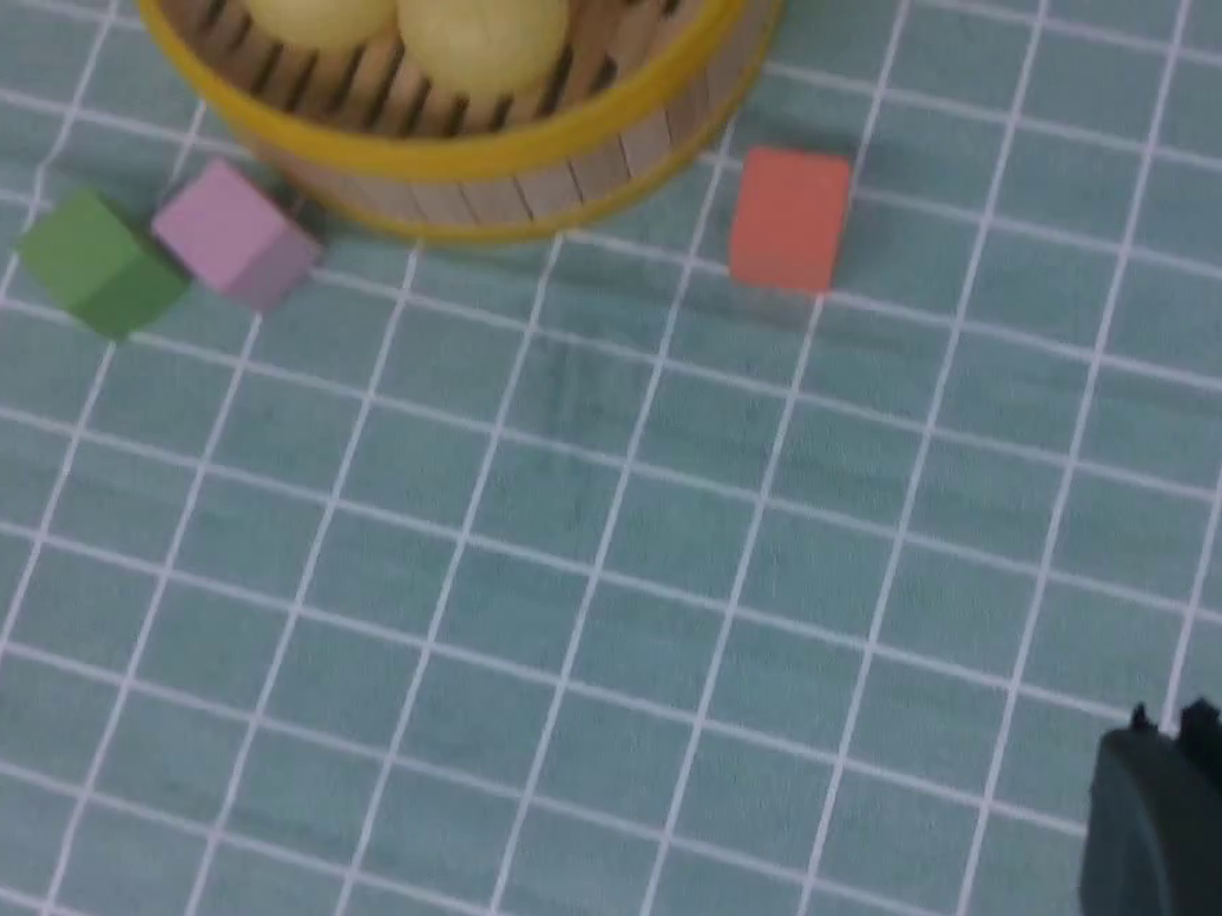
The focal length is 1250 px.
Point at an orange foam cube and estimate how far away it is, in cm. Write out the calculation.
Pixel: (793, 181)
Edges: (779, 288), (799, 153)
Size in the image = √((799 - 779)² + (288 - 153)²) = 136 px
Actual size ≈ 4.6 cm
Depth = focal length × actual size / size in the image = 1250 × 4.6 / 136 = 42.3 cm
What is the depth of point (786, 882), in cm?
41.3
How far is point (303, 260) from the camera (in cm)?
46.4
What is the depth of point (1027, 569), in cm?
42.2
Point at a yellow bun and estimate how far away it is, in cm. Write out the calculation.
Pixel: (486, 43)
Edges: (408, 49), (562, 49)
Size in the image = 562 - 408 = 154 px
Actual size ≈ 5.1 cm
Depth = focal length × actual size / size in the image = 1250 × 5.1 / 154 = 41.4 cm
